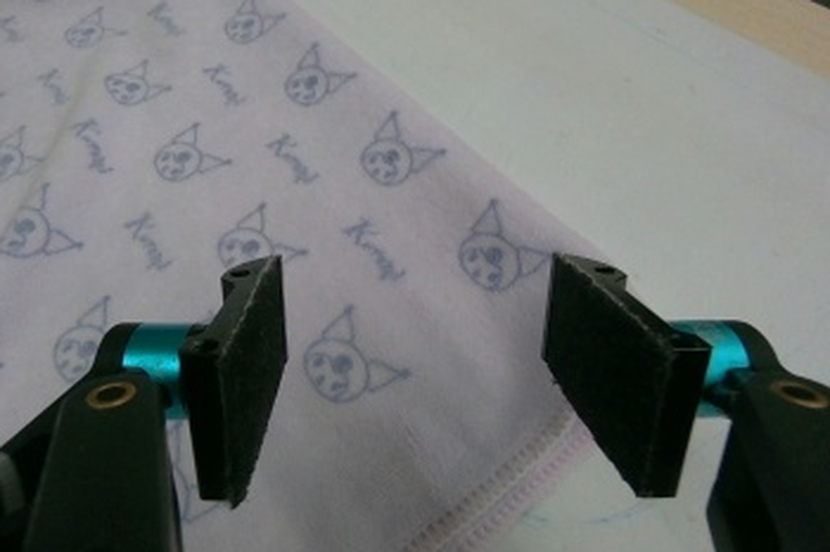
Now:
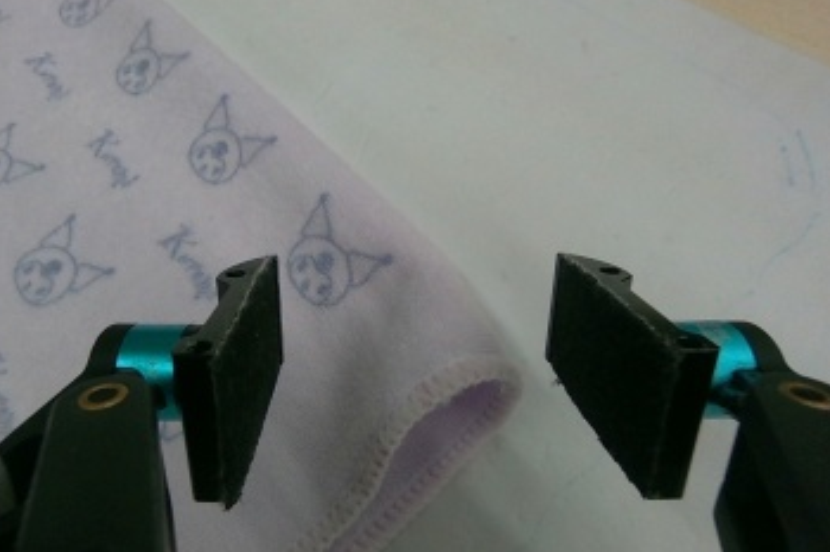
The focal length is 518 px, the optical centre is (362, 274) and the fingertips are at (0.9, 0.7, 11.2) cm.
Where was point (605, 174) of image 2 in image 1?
[716, 199]
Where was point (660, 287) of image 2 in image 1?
[767, 295]
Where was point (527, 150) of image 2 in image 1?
[650, 175]
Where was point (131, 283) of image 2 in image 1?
[322, 262]
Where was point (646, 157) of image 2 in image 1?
[750, 187]
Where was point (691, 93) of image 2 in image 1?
[787, 134]
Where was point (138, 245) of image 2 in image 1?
[325, 232]
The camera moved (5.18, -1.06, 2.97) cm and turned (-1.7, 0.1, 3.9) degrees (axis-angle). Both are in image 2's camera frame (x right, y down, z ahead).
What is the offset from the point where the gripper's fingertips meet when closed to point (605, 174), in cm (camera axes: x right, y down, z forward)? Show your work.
In image 1: (716, 199)
Lens distortion: small
Corrected for the turn = (716, 199) rotated by (1.7, -0.1, -3.9) degrees = (710, 159)
Parallax in x = 710 - 605 = 105 px
Pixels from centre = 710 - 362 = 348 px
Depth = (focal length * move right - pixels from centre * move ahead) / parallax = (518 * 5.18 - 348 * 2.97) / 105 = (2683.24 - 1033.56) / 105 = 1649.68 / 105 = 15.7 cm
Right of the camera ~ 7.5 cm
Down from the camera ~ -3.1 cm
From the fingertips = (right, down, depth) - fingertips = (7.5, -3.1, 15.7) - (0.9, 0.7, 11.2) = (6.6, -3.8, 4.5) cm
If I closed now, would that point be between the fingertips? no
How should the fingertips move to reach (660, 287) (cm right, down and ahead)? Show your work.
In image 1: (767, 295)
Lens distortion: small
Corrected for the turn = (767, 295) rotated by (1.7, -0.1, -3.9) degrees = (766, 252)
Parallax in x = 766 - 660 = 106 px
Pixels from centre = 766 - 362 = 404 px
Depth = (focal length * move right - pixels from centre * move ahead) / parallax = (518 * 5.18 - 404 * 2.97) / 106 = (2683.24 - 1199.88) / 106 = 1483.36 / 106 = 14.0 cm
Right of the camera = (x - centre x) * depth / focal length = (660 - 362) * 14.0 / 518 = 8.1 cm
Down from the camera = (y - centre y) * depth / focal length = (287 - 274) * 14.0 / 518 = 0.4 cm
From the fingertips = (right, down, depth) - fingertips = (8.1, 0.4, 14.0) - (0.9, 0.7, 11.2) = (7.2, -0.3, 2.8) cm
If I closed now, would that point be between the fingertips? no
